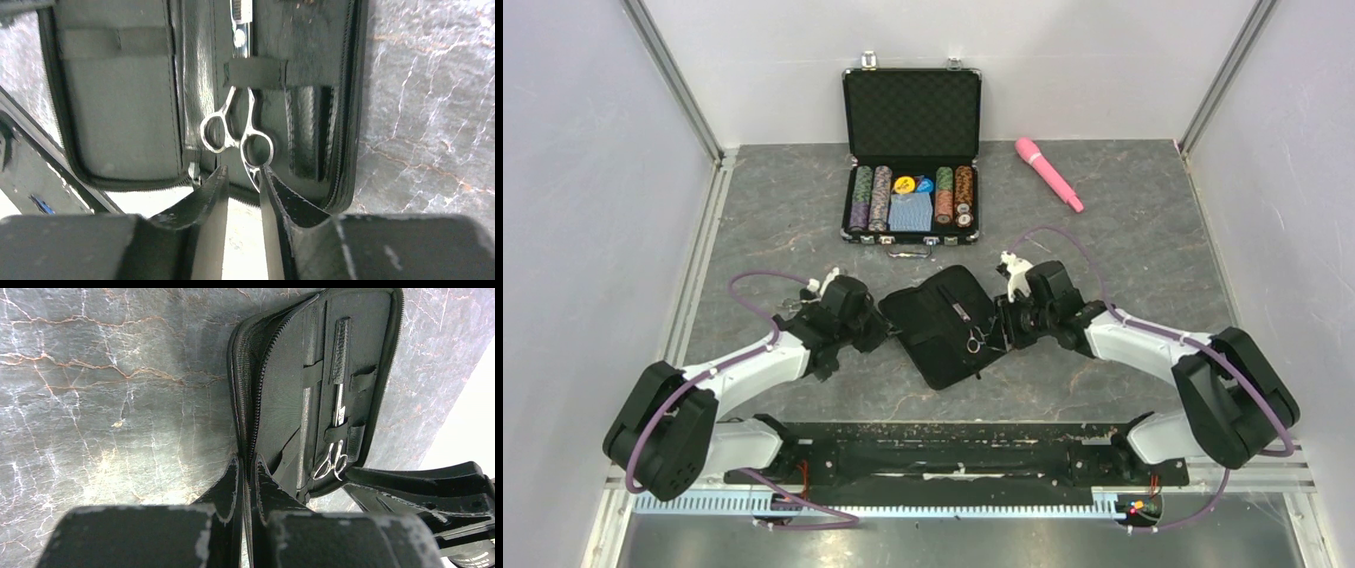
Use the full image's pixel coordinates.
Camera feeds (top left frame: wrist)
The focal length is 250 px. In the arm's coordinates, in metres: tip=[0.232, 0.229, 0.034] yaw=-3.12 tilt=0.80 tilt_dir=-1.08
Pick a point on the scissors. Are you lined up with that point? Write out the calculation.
Scissors: pixel (250, 116)
Where the gripper would land, going straight down: (254, 163)
Offset right in the picture ≈ 0.000 m
Offset up in the picture ≈ 0.031 m
Picture right, in the arm's axes = (cos(yaw), sin(yaw)) = (cos(-3.12), sin(-3.12)) = (-1.000, -0.022)
Picture up, in the arm's axes = (-sin(yaw), cos(yaw)) = (0.022, -1.000)
Move = offset right × picture right + offset up × picture up = 0.000 × (-1.000, -0.022) + 0.031 × (0.022, -1.000) = (0.001, -0.031) m
Goal = tip + move = (0.232, 0.229) + (0.001, -0.031) = (0.233, 0.198) m
Distance to move = √(0.001² + (-0.031)²) = 0.031 m
Lined up (within 0.02 m)? 0.031 ≥ 0.02, so no
